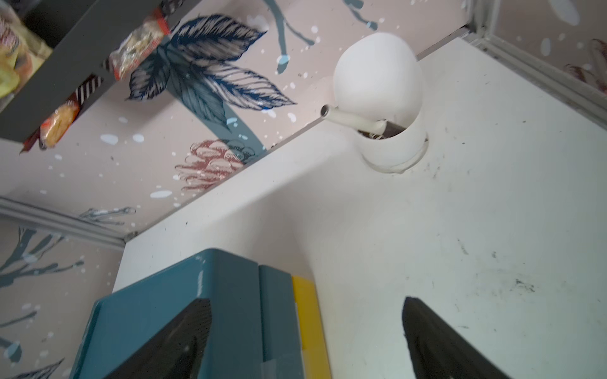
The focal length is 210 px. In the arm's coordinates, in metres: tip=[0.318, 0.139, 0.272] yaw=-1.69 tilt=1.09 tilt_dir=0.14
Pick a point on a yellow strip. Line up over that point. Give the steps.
Yellow strip: pixel (304, 290)
Going straight down, the gripper lands at: (389, 325)
Gap right in the picture ≈ -0.108 m
Gap up in the picture ≈ 0.042 m
Picture right, in the arm's axes = (cos(yaw), sin(yaw)) = (cos(-1.69), sin(-1.69)) = (-0.119, -0.993)
Picture up, in the arm's axes = (-sin(yaw), cos(yaw)) = (0.993, -0.119)
Move = gap right × picture right + gap up × picture up = -0.108 × (-0.119, -0.993) + 0.042 × (0.993, -0.119) = (0.055, 0.102) m
Goal = tip + move = (0.318, 0.139) + (0.055, 0.102) = (0.373, 0.241) m
Length of the move = √(0.055² + 0.102²) = 0.116 m
Lined up already (within 0.02 m)? 0.116 ≥ 0.02, so no
